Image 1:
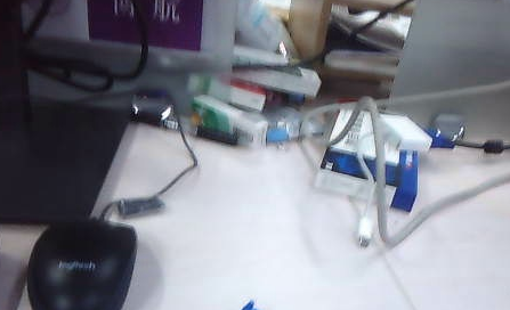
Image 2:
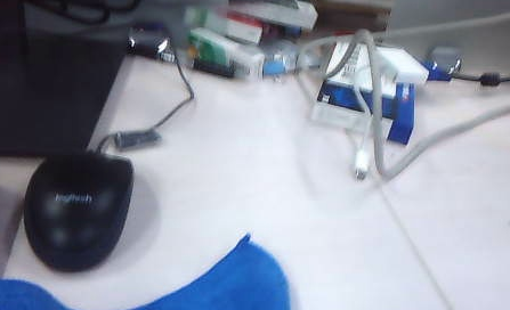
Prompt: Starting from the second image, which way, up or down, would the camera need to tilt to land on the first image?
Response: up

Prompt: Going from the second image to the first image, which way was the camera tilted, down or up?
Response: up

